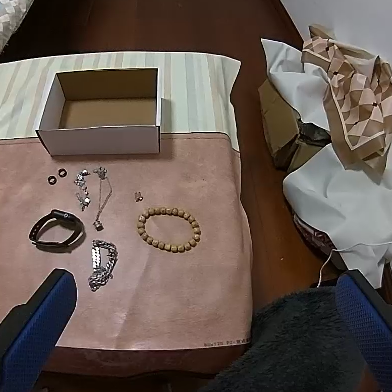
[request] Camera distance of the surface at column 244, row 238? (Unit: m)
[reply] The distance between the lens and the surface at column 244, row 238 is 0.450 metres.
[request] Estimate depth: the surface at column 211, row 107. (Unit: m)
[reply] Measured from the camera, the surface at column 211, row 107 is 0.525 metres away.
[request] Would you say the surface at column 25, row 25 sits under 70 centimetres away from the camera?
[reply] No
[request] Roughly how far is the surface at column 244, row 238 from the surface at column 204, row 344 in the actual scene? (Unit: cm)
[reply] Going straight from the surface at column 244, row 238 to the surface at column 204, row 344 covers 16.3 centimetres.
